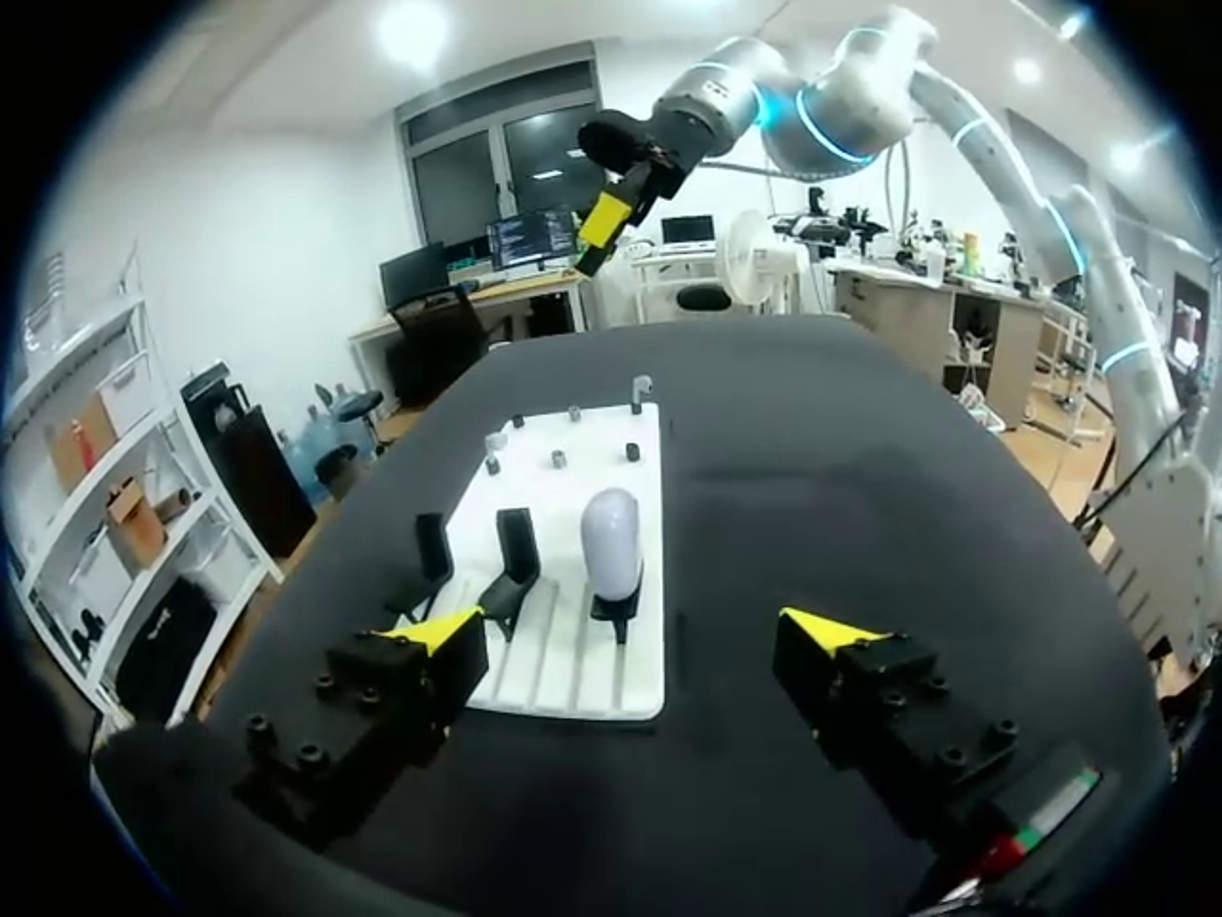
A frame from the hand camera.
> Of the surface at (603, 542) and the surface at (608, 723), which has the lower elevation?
The surface at (608, 723).
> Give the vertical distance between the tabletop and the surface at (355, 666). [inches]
About 4.7 inches.
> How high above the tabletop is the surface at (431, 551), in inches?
About 1.2 inches.
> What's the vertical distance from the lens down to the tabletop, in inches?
About 6.9 inches.
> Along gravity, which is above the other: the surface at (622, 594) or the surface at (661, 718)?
The surface at (622, 594).
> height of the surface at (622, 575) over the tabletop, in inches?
About 1.6 inches.
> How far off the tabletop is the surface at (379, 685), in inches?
About 4.6 inches.
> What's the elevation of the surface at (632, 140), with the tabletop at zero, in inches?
About 10.3 inches.
